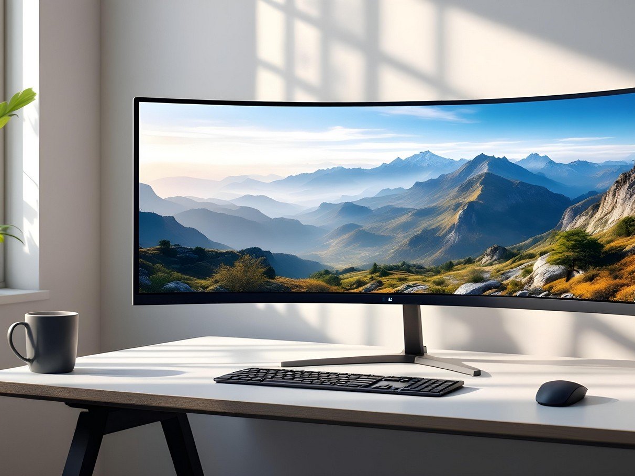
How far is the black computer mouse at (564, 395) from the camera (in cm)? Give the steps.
Endpoints: (535, 393), (586, 393)
Actual size ≈ 9.1 cm
Size in the image = 586 - 535 = 51 px
Focal length ≈ 720 px
Distance from the camera = focal length * actual size / size in the image = 720 * 9.1 / 51 = 128.5 cm
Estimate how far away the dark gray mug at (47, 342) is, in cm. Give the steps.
Endpoints: (8, 341), (78, 341)
Actual size ≈ 15.0 cm
Size in the image = 78 - 8 = 70 px
Distance from the camera = focal length * actual size / size in the image = 720 * 15.0 / 70 = 154.3 cm
